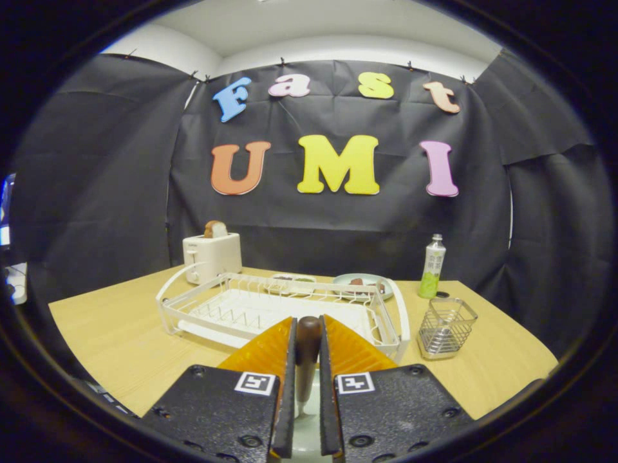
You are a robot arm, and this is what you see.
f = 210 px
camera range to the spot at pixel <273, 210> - 0.89 m
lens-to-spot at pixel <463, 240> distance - 0.74 m
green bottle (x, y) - <433, 266>
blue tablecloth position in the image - no blue tablecloth in this image
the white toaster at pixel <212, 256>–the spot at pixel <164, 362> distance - 0.39 m
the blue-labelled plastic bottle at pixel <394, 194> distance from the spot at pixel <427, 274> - no blue-labelled plastic bottle in this image
